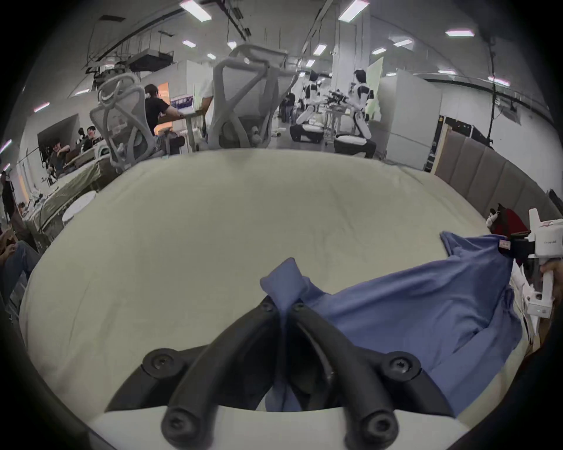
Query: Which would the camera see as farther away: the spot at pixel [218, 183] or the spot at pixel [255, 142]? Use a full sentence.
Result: Comparing the spot at pixel [255, 142] and the spot at pixel [218, 183], the more distant object is the spot at pixel [255, 142].
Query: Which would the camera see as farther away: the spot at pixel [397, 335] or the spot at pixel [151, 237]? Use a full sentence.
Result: Comparing the spot at pixel [151, 237] and the spot at pixel [397, 335], the more distant object is the spot at pixel [151, 237].
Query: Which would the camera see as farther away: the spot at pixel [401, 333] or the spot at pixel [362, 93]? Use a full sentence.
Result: Comparing the spot at pixel [362, 93] and the spot at pixel [401, 333], the more distant object is the spot at pixel [362, 93].
